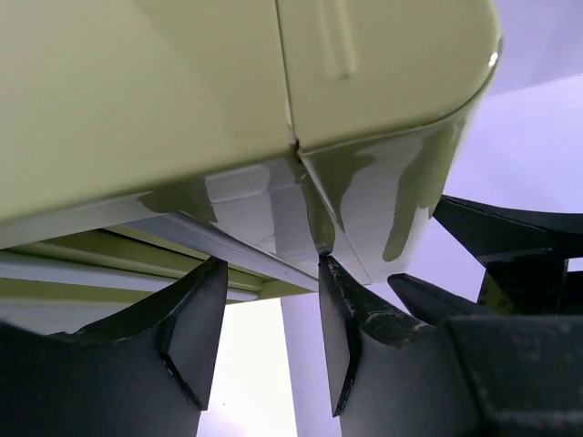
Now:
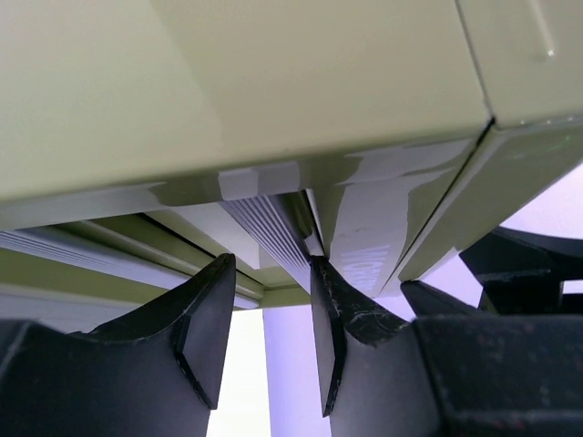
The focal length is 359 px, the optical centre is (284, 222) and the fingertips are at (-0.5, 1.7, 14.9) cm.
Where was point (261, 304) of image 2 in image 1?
[261, 295]
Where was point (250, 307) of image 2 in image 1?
[249, 299]
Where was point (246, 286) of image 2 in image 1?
[241, 281]
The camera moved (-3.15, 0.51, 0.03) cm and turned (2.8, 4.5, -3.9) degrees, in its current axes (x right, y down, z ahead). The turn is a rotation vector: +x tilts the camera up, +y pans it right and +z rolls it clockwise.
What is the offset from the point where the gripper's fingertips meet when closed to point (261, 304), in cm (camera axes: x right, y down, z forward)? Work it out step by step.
Same point in image 1: (261, 295)
Lens distortion: small
With the camera's turn undone = (261, 295) rotated by (-2.8, -4.5, 3.9) degrees = (226, 311)
Shift in x = 226 − 261 = -35 px
Pixels from centre = 226 − 284 = -58 px
Depth = (focal length × move right − pixels from centre × move ahead) / shift = (359 × (-3.15) − (-58) × 0.03) / (-35) = (-1130.85 − (-1.74)) / (-35) = -1129.11 / (-35) = 32.3 cm
Right of the camera = (x − centre x) × depth / focal length = (261 − 284) × 32.3 / 359 = -2.1 cm
Down from the camera = (y − centre y) × depth / focal length = (304 − 222) × 32.3 / 359 = 7.4 cm
Offset = (right, down, depth) − fingertips = (-2.1, 7.4, 32.3) − (-0.5, 1.7, 14.9) = (-1.6, 5.7, 17.4) cm
Would the fingertips close on that exact spot? no
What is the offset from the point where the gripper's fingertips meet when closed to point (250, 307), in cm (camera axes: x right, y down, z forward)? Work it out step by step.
Same point in image 1: (249, 299)
Lens distortion: small
With the camera's turn undone = (249, 299) rotated by (-2.8, -4.5, 3.9) degrees = (214, 315)
Shift in x = 214 − 250 = -36 px
Pixels from centre = 214 − 284 = -70 px
Depth = (focal length × move right − pixels from centre × move ahead) / shift = (359 × (-3.15) − (-70) × 0.03) / (-36) = (-1130.85 − (-2.1)) / (-36) = -1128.75 / (-36) = 31.4 cm
Right of the camera = (x − centre x) × depth / focal length = (250 − 284) × 31.4 / 359 = -3.0 cm
Down from the camera = (y − centre y) × depth / focal length = (307 − 222) × 31.4 / 359 = 7.4 cm
Offset = (right, down, depth) − fingertips = (-3.0, 7.4, 31.4) − (-0.5, 1.7, 14.9) = (-2.5, 5.7, 16.5) cm
Would the fingertips close on that exact spot? no
